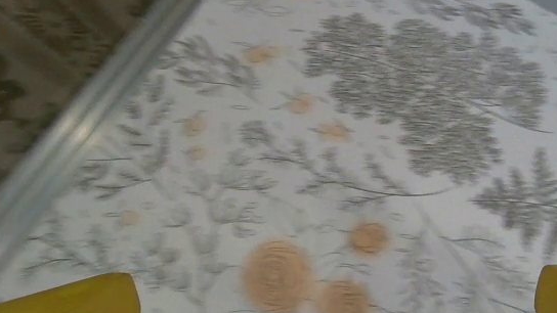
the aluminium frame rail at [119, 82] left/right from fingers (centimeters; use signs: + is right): -15
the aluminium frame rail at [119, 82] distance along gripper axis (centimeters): 20
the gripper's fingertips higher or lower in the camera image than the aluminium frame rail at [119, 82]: lower
